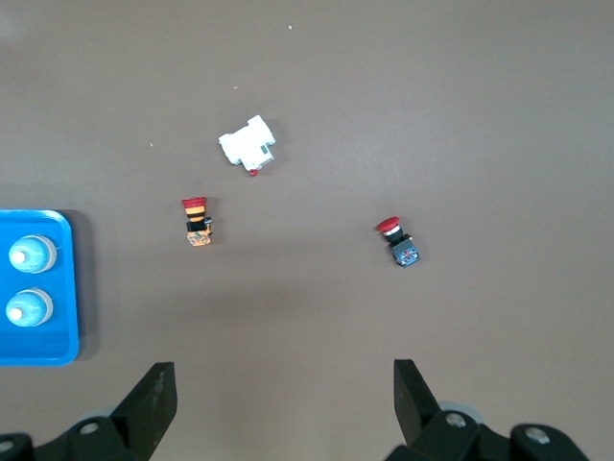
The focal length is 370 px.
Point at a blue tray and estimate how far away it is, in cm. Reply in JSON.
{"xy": [48, 345], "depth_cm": 64.0}
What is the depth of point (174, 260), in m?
0.627
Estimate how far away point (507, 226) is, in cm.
60.9
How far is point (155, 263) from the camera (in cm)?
62.8
